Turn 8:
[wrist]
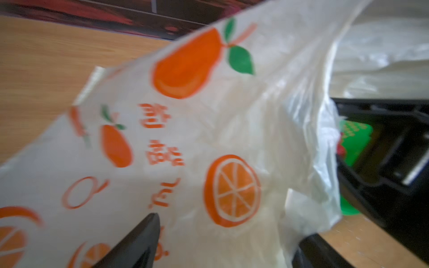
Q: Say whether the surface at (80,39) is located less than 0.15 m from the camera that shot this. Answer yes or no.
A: No
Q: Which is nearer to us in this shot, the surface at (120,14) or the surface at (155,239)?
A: surface at (155,239)
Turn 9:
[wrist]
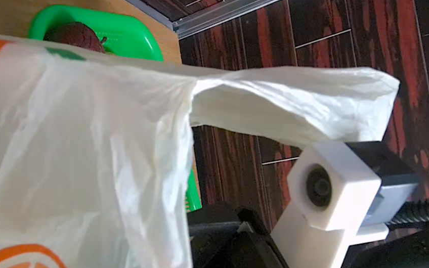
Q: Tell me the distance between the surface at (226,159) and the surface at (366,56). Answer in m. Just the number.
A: 0.350
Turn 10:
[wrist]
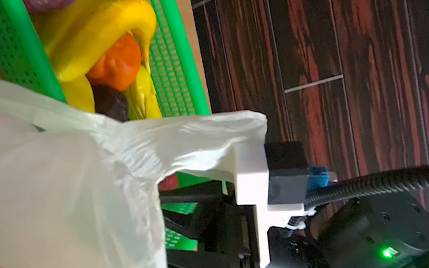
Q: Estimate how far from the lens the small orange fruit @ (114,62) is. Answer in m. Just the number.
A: 0.393
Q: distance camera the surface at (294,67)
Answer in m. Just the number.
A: 0.719
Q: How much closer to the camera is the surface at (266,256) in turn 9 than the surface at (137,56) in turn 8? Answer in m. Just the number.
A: 0.142
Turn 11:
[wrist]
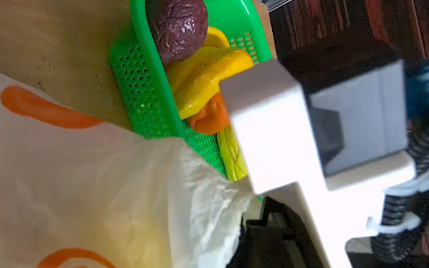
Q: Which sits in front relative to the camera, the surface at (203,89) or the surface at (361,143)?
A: surface at (361,143)
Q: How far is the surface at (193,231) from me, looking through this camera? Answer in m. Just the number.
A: 0.090
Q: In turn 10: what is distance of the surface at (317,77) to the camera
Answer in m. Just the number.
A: 0.704
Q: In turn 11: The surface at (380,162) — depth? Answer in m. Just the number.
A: 0.100
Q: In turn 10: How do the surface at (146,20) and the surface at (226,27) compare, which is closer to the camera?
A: surface at (146,20)
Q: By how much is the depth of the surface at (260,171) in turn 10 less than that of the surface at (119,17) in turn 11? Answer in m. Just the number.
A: 0.226
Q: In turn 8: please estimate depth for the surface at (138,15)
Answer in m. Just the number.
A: 0.369
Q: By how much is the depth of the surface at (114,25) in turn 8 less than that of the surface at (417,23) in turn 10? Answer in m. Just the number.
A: 0.264
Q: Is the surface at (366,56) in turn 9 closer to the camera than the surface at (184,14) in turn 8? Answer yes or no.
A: No
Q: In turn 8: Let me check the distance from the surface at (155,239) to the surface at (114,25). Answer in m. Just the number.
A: 0.483
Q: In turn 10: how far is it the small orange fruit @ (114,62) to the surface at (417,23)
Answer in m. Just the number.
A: 0.519
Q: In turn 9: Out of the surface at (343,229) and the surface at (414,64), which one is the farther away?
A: surface at (414,64)
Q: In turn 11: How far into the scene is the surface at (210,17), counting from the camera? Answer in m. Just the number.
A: 0.522
